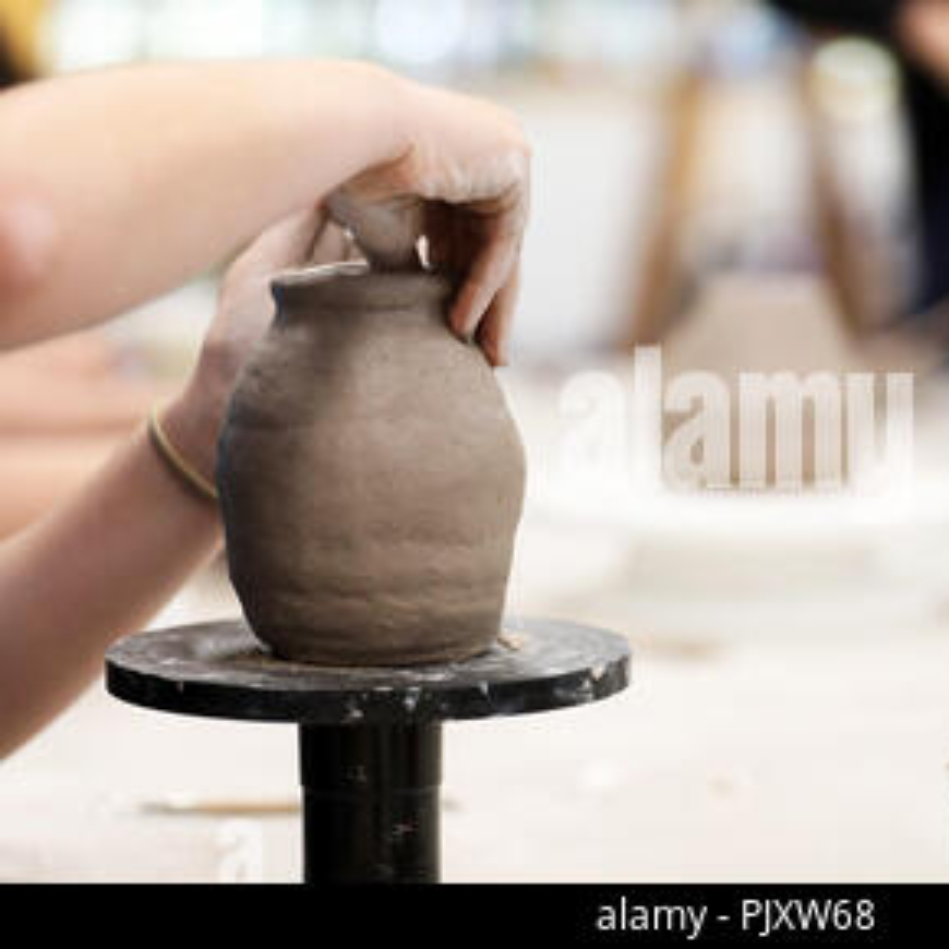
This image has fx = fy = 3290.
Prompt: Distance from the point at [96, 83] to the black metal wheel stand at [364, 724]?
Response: 0.28 metres

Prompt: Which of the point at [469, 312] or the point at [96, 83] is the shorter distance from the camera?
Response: the point at [96, 83]

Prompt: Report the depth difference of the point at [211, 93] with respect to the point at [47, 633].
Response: -0.25 metres

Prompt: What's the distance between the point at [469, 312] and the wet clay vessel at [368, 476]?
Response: 0.09 metres

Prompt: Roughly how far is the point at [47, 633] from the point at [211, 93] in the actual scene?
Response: 0.35 metres

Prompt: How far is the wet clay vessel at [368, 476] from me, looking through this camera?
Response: 1.34 metres

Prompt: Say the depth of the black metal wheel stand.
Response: 1.32 metres

